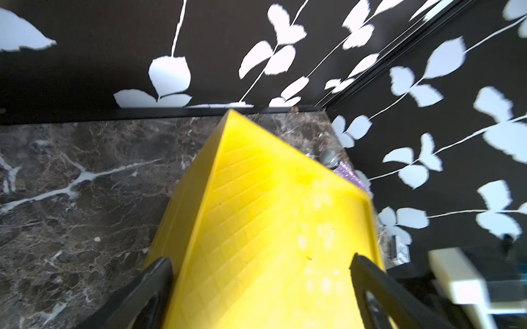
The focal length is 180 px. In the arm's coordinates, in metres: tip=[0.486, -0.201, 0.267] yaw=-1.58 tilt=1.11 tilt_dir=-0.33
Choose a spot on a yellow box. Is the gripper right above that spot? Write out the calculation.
Yellow box: at (266, 225)
Where the gripper would land: (224, 268)
Offset right in the image ≈ 0.037 m
Offset up in the image ≈ 0.032 m
Image right, in the arm's axes = (cos(yaw), sin(yaw)) = (cos(-1.58), sin(-1.58)) = (-0.009, -1.000)
Image up, in the arm's axes = (-sin(yaw), cos(yaw)) = (1.000, -0.009)
Move = offset right × image right + offset up × image up = 0.037 × (-0.009, -1.000) + 0.032 × (1.000, -0.009) = (0.032, -0.037) m
Target = tip + move = (0.486, -0.201) + (0.032, -0.037) = (0.518, -0.238) m
Distance to move = √(0.032² + (-0.037)²) = 0.049 m
Lined up (within 0.02 m)? 0.049 ≥ 0.02, so no
